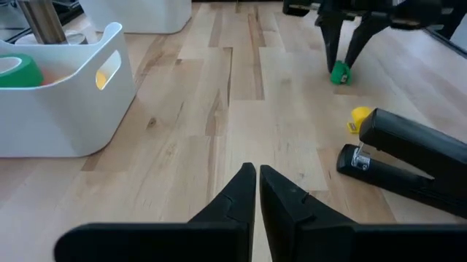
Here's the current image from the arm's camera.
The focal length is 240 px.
If the green roll's image x-coordinate (increasing rightward) were mistakenly reported using the stapler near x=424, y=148's, would the value be too large or too small?
too large
Suppose someone at the camera is told the green roll is rightward of the stapler. Were they told the truth?
no
If the gripper always grabs whichever remaining object is closest to the camera, would it grab the stapler earlier than the green roll?
yes
If the white bin near x=60, y=116 is the target, which direction of camera turn would correct the aim, right or left?
left
A graduated filter darkens the photo progressively toward its top edge. Which of the stapler or the green roll gets darkened more?
the green roll
